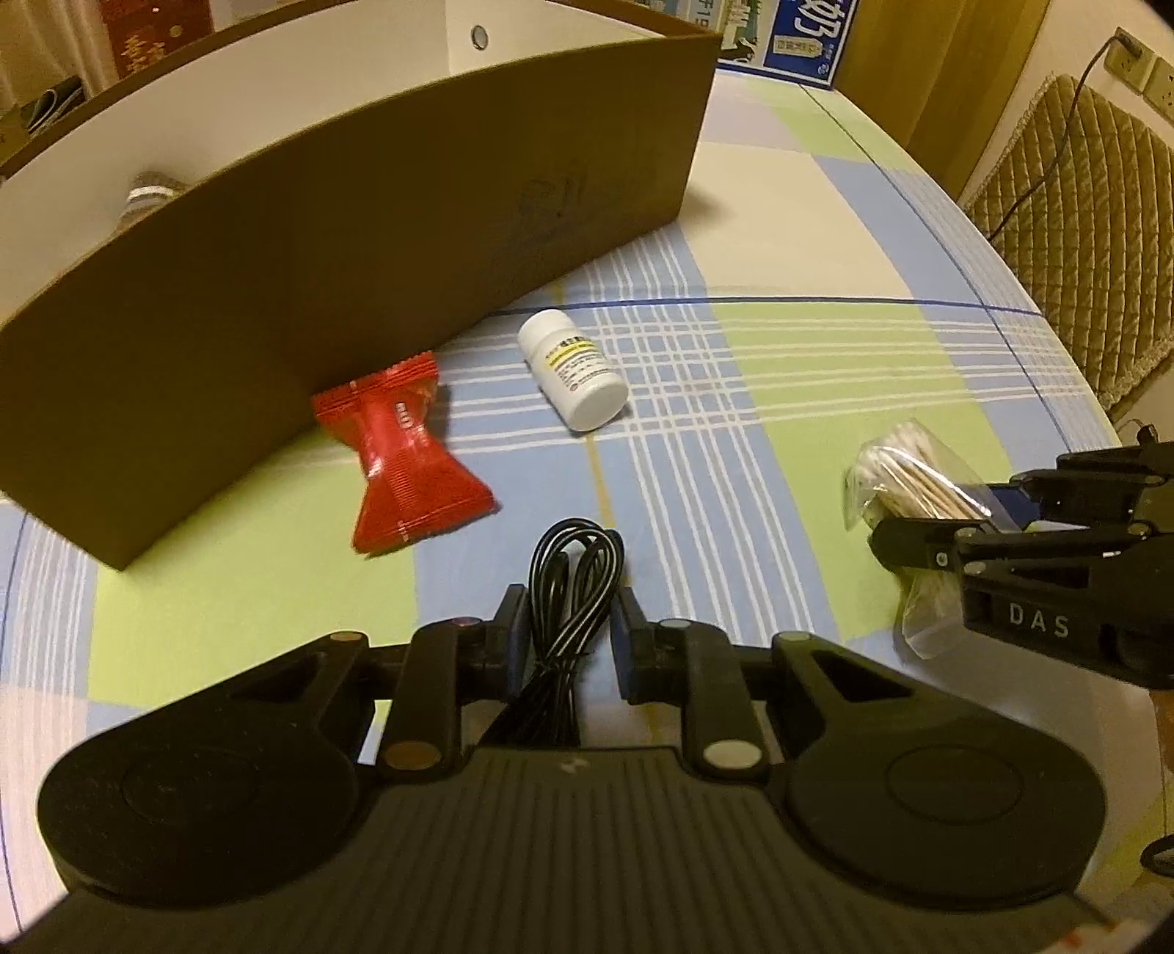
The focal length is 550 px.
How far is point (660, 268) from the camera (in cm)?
27.0
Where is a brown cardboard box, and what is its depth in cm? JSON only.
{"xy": [352, 294], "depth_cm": 17.4}
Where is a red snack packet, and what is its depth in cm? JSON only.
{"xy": [403, 459], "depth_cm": 17.5}
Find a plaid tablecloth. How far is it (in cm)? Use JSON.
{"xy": [770, 353], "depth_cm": 24.7}
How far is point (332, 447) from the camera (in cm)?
20.3
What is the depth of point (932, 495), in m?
0.179
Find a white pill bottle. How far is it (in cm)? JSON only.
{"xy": [572, 379], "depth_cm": 20.0}
